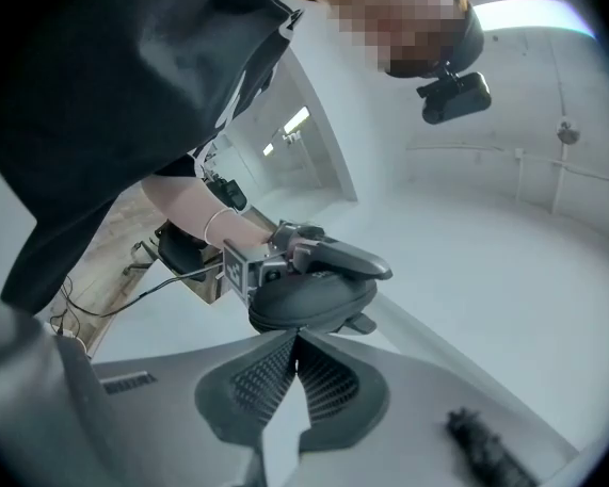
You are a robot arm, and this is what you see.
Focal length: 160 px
Comparing how far the case at (314, 301) and pixel (305, 122) are from the camera, the farther is pixel (305, 122).
From the viewpoint of this photo, pixel (274, 104) is 3.43 metres away.
Along the camera's viewing axis, pixel (359, 214) is 1.57 metres out.
Straight-line distance, the case at (314, 301) to pixel (359, 214): 1.56 metres.
Between pixel (356, 133) and pixel (316, 208), the lens is nearest to pixel (356, 133).
Between pixel (317, 249) and pixel (298, 101), the lens is nearest to pixel (317, 249).
The actual distance between pixel (356, 133) and pixel (305, 122) is close to 1.92 metres.
